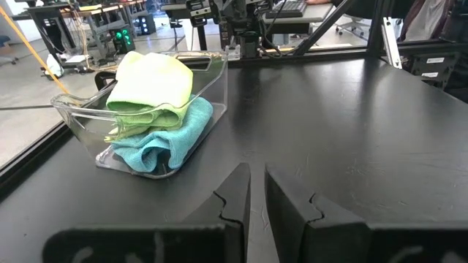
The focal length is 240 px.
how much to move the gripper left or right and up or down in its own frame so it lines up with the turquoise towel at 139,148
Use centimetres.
Left 13.9 cm and down 7.0 cm
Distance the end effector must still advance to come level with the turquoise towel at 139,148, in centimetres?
Approximately 19.0 cm
